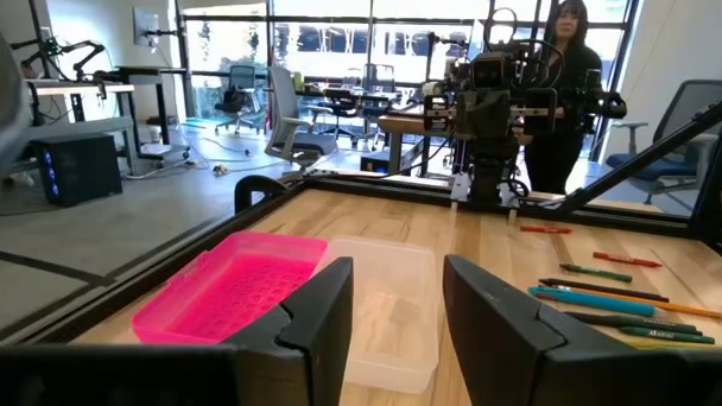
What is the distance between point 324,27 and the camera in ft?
13.542

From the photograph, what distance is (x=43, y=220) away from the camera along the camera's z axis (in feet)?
9.064

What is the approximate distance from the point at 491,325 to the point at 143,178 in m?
4.308

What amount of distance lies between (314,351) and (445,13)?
4217mm

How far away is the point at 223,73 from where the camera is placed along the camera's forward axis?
4.576 meters

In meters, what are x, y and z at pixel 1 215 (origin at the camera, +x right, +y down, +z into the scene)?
(-2.611, 0.091, 2.800)

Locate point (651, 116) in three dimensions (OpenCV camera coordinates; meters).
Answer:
(2.654, -0.787, 3.456)

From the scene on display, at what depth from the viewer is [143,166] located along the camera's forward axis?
13.094ft

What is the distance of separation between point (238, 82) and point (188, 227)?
7.913 feet

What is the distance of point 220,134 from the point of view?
15.958 ft

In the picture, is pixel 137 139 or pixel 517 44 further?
pixel 137 139

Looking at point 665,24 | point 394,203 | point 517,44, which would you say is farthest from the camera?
point 665,24

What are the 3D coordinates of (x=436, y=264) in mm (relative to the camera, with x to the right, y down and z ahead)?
(103, 84, 524)

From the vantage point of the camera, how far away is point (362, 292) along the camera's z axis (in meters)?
0.444

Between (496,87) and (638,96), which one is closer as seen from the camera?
(496,87)

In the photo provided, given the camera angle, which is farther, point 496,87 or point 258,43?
point 258,43

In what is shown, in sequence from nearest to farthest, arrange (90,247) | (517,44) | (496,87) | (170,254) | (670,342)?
(670,342)
(170,254)
(496,87)
(517,44)
(90,247)

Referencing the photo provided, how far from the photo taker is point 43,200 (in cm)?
312.1

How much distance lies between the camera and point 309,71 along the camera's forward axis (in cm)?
430.1

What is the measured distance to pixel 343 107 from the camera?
3.972 metres

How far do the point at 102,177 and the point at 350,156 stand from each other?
6.977 feet

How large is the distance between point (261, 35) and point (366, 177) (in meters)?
4.122

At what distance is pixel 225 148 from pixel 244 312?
4.471m
